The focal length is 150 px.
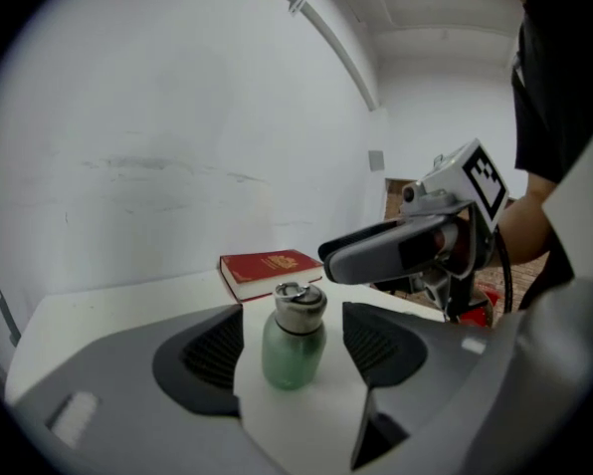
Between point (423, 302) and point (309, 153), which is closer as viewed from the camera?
point (309, 153)

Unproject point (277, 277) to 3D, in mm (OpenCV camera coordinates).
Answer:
(-46, 94, 346)

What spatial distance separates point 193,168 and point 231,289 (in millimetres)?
316

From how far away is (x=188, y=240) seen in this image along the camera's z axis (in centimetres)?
34.3

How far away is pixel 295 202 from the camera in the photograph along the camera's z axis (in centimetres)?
63.2

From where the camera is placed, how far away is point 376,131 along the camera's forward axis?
49.06 inches

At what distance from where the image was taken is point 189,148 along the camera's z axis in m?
0.287

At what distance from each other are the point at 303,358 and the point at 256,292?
219 millimetres

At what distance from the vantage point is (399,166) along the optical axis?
1.227m

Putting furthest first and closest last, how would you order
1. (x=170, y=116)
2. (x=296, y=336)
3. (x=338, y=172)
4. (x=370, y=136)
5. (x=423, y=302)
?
(x=370, y=136), (x=423, y=302), (x=338, y=172), (x=170, y=116), (x=296, y=336)

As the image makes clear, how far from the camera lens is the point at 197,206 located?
343mm

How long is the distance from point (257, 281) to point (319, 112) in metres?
0.812

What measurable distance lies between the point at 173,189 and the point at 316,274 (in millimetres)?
446

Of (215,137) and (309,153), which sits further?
(309,153)

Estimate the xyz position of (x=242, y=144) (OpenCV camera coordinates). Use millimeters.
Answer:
(-162, -278, 391)

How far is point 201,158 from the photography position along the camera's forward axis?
31.8 centimetres

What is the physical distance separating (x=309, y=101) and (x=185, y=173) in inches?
24.94

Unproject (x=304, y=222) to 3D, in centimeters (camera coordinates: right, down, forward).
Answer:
(4.1, -7.2, 71.4)

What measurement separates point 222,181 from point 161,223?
194 millimetres

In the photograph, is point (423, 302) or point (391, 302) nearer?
point (391, 302)

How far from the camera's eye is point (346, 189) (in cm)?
100.9

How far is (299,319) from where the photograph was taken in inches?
4.81

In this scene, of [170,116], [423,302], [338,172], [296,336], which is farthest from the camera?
[423,302]
